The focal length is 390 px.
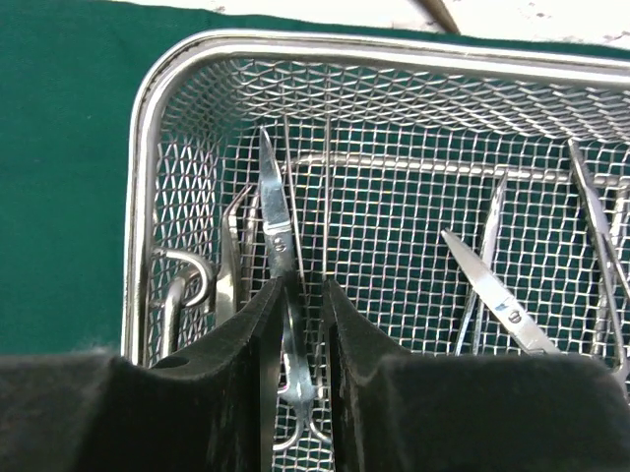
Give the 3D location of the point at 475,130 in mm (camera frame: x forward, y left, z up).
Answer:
(151, -62, 43)

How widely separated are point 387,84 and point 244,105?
0.050 meters

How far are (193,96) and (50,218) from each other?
10.7 cm

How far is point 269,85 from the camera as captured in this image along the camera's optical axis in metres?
0.120

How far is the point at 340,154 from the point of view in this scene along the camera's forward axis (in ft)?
0.521

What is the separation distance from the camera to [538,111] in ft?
0.415

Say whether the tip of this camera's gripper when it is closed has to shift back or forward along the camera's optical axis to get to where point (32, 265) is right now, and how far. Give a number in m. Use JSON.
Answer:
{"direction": "forward", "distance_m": 0.021}

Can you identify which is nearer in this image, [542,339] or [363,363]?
[363,363]

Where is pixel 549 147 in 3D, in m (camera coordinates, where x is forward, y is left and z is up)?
(0.154, -0.094, 0.037)

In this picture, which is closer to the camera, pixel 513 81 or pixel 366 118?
pixel 513 81

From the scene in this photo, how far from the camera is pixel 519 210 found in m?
0.158

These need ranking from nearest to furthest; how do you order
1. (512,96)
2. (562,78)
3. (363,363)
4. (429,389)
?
(429,389) → (363,363) → (562,78) → (512,96)

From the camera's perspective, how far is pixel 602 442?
2.9 cm

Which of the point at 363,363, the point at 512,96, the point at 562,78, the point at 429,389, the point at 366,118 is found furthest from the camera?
the point at 366,118

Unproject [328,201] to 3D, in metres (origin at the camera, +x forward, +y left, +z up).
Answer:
(0.158, -0.004, 0.015)

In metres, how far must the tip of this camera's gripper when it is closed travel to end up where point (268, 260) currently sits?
0.023

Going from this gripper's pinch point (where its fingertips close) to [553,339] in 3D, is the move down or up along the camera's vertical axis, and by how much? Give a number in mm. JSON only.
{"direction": "down", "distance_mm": 23}

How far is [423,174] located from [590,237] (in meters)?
0.072

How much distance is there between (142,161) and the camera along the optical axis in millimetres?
99

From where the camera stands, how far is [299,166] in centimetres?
15.9

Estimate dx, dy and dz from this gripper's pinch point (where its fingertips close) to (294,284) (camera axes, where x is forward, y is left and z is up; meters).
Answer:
(0.012, 0.004, 0.000)

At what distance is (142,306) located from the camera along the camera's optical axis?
10.3 cm

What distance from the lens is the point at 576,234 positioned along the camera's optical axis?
0.518ft

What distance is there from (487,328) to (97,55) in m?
0.202

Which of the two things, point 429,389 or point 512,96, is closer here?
point 429,389

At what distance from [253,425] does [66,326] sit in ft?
0.391
